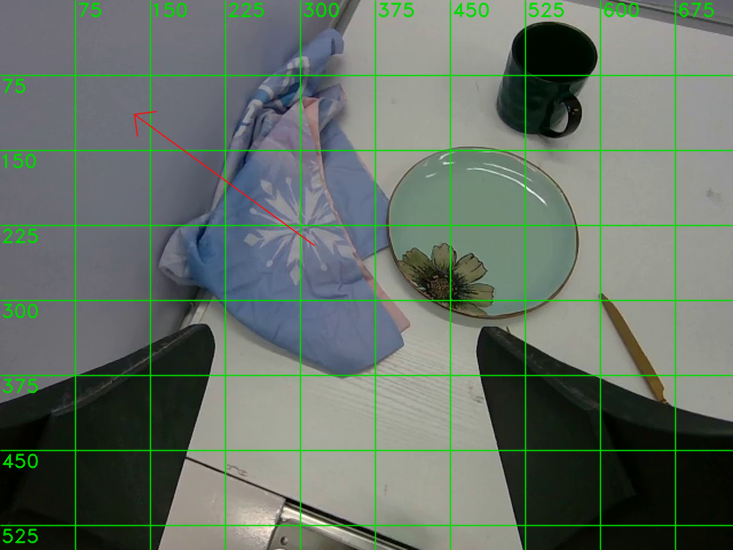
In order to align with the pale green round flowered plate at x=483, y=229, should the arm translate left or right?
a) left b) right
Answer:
b
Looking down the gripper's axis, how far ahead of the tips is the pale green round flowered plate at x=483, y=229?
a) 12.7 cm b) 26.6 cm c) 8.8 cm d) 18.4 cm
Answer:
b
